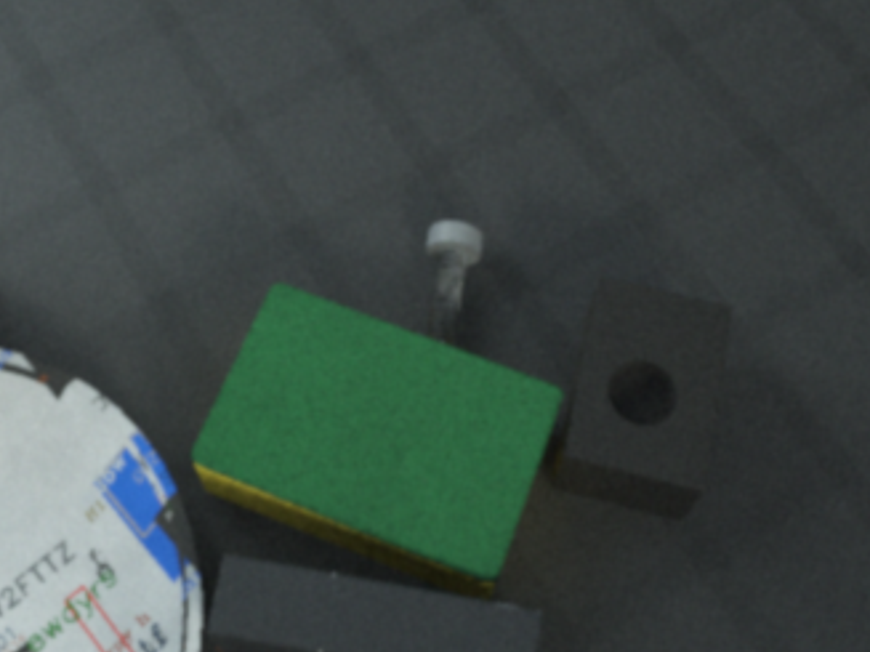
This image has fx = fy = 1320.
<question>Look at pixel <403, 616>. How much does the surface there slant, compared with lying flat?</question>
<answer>0 degrees</answer>
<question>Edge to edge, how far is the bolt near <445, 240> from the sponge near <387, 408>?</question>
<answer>6 mm</answer>
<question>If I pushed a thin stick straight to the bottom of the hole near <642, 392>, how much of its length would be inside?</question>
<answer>11 mm</answer>
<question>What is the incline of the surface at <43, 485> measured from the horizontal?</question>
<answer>28 degrees</answer>
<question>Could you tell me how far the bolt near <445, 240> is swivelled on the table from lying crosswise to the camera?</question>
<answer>82 degrees</answer>
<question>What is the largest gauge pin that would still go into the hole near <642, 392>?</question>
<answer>22 mm</answer>
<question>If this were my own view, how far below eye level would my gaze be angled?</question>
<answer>67 degrees</answer>
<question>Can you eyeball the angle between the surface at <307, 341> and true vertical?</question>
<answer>90 degrees</answer>
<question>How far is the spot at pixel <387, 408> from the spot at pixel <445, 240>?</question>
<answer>72 mm</answer>
